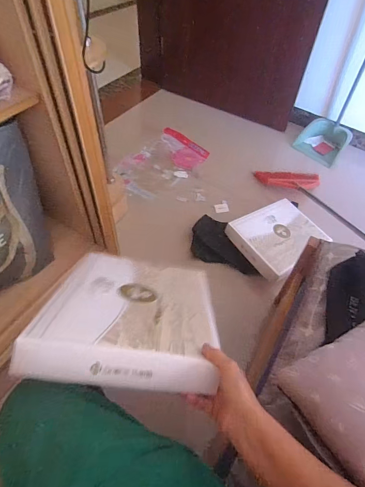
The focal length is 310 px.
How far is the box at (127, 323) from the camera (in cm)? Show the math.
Endpoints: (11, 354), (218, 376)
Real size ≈ 39.0 cm
Size in the image = √((218 - 11)² + (376 - 354)²) = 208 px
Depth = focal length · real size / size in the image = 310 · 39.0 / 208 = 58.1 cm
